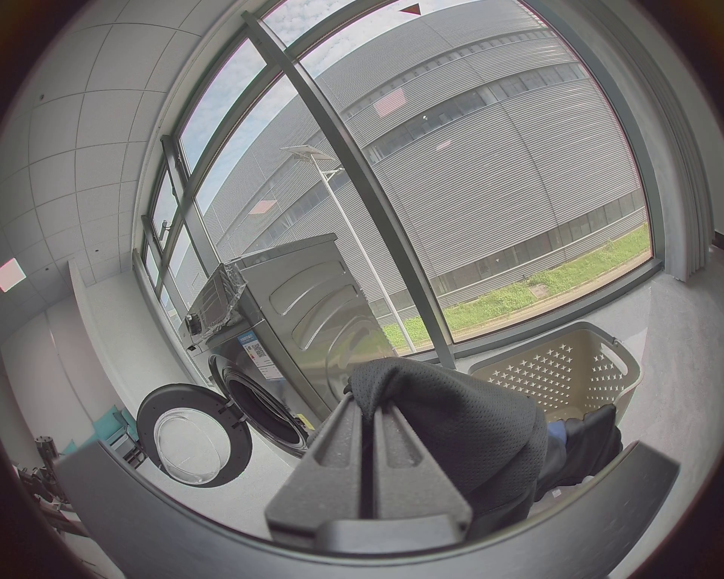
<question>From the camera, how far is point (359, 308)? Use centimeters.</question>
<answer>59.5 centimeters.</answer>
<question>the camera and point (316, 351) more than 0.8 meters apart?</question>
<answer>No.</answer>
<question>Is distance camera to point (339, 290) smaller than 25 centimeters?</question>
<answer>No.</answer>
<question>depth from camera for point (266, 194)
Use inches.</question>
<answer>43.3 inches.</answer>
